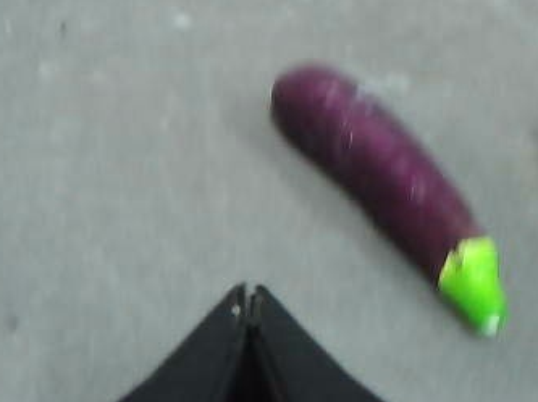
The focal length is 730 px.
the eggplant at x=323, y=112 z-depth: 34.8 centimeters
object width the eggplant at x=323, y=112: 3.7 centimeters
